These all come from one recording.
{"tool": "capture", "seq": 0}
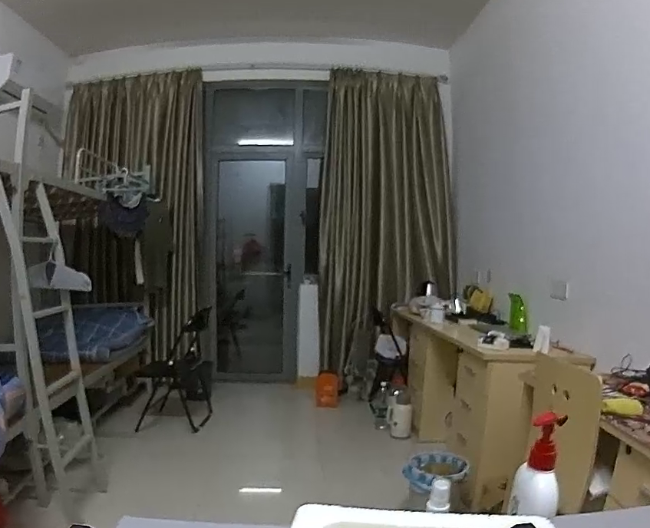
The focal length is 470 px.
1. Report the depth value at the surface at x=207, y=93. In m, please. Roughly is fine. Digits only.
3.8
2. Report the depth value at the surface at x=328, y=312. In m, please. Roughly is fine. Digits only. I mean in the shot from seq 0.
3.7
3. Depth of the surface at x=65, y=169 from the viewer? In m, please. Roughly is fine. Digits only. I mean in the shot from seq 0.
3.6
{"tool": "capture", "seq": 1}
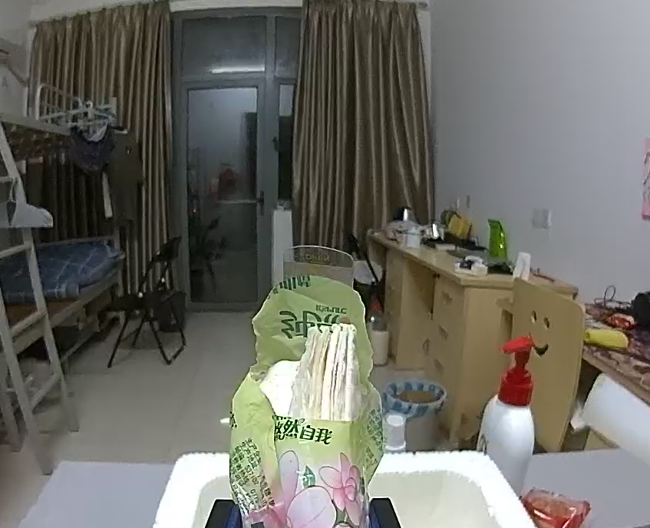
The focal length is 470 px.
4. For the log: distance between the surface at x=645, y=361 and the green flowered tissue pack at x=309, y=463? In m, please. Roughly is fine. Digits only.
1.1
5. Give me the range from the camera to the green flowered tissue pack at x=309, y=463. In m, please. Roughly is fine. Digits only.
0.1
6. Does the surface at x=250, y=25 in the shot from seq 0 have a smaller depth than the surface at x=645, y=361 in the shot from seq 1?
No.
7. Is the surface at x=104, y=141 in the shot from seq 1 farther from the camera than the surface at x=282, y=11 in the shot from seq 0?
No.
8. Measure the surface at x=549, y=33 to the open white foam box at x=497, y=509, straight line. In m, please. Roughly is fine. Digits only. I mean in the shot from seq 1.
2.4
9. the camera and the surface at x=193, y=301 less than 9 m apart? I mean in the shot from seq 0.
Yes.
